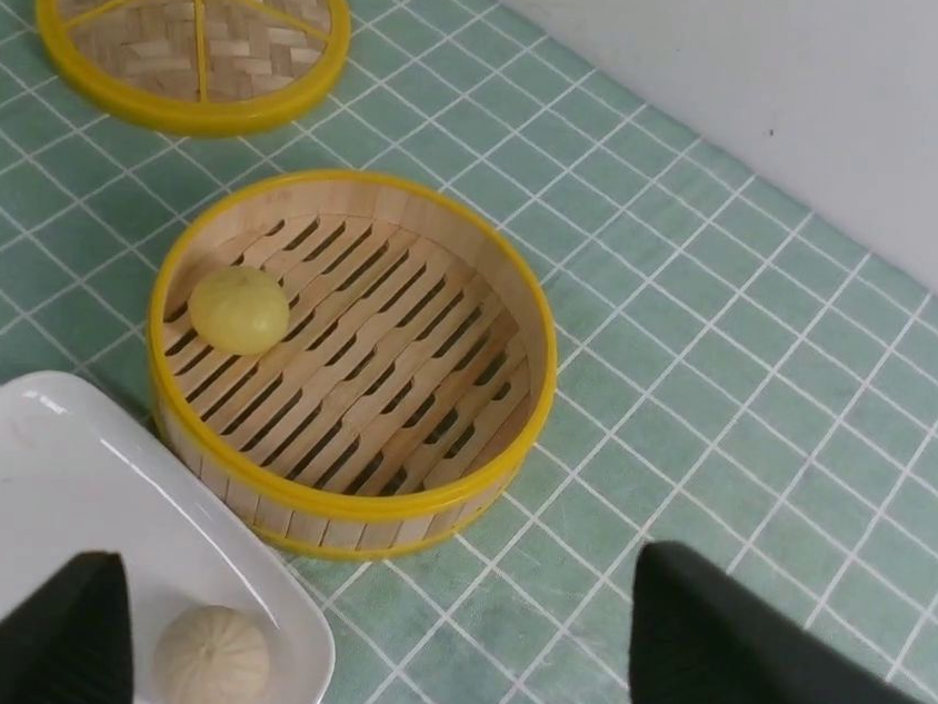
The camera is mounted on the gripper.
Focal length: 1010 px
Query: If you use the lid at x=196, y=29 as a reference, is the basket at x=358, y=433 on the left or the right in the photo? Format: JSON
Result: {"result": "right"}
Query: Which way, up or down in the image, would the basket at x=358, y=433 have to slide to end up at the lid at x=196, y=29? Format: JSON
Result: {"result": "up"}
Query: If the fingers spread to 0.4 meters, is the basket at x=358, y=433 too wide for them? Format: JSON
Result: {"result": false}
